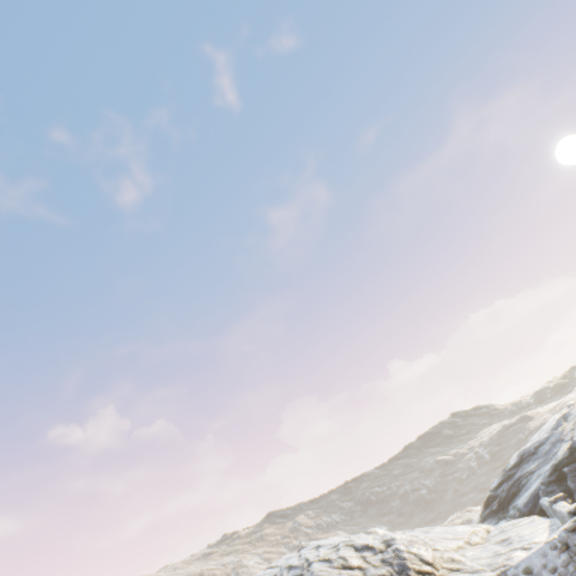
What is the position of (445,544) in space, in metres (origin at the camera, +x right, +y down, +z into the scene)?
(8.28, 13.50, 21.60)

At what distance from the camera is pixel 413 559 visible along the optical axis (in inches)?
666

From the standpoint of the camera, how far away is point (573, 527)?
10.9 meters

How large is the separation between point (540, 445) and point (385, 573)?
55.2 ft

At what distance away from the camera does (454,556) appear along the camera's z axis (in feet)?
56.2

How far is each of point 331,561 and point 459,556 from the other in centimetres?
550

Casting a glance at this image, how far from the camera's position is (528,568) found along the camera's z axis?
1012cm

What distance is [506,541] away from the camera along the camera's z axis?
17.7m

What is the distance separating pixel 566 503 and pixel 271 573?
44.8 feet

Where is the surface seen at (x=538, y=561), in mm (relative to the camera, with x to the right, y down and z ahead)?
(6339, 6923, 10254)

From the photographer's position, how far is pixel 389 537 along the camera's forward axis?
64.9ft

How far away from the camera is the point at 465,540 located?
2148 centimetres

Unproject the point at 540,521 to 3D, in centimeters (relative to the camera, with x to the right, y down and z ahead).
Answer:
(1133, 1055, 1846)

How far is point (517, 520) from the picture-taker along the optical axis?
21588 millimetres

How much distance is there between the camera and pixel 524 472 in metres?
27.0
